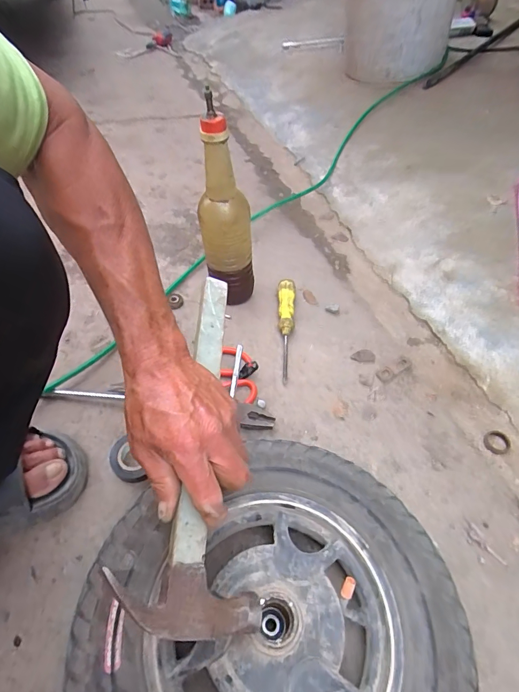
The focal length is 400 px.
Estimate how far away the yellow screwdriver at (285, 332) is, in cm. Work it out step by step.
Opposite edges: (286, 279), (286, 385)
Actual size across the view ≈ 16.6 cm
Apparent size = 385 − 279 = 106 px
Depth = focal length × actual size / apparent size = 400 × 16.6 / 106 = 62.6 cm
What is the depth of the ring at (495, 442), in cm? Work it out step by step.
Opposite edges: (483, 442), (510, 442)
Actual size across the view ≈ 3.6 cm
Apparent size = 510 − 483 = 27 px
Depth = focal length × actual size / apparent size = 400 × 3.6 / 27 = 53.3 cm
